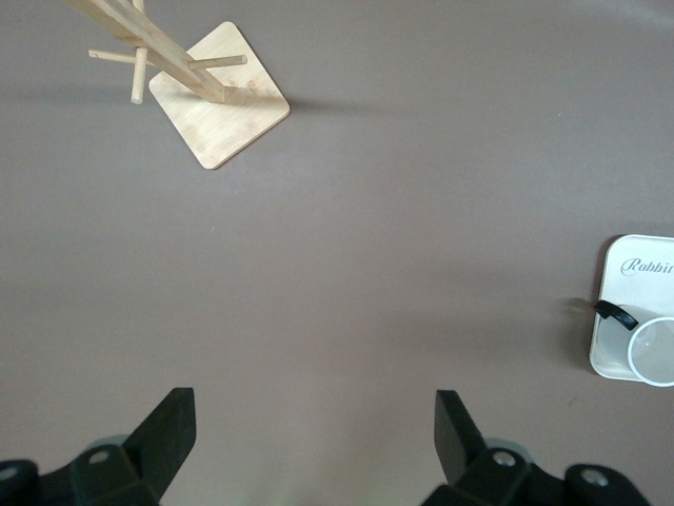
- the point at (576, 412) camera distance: 63.7 cm.
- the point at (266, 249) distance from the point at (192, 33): 34.3 cm.
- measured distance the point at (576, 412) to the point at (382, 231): 41.8 cm.
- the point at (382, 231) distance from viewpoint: 62.4 cm.
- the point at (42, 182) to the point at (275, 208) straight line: 38.0 cm.
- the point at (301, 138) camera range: 61.6 cm.
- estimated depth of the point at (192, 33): 60.9 cm.
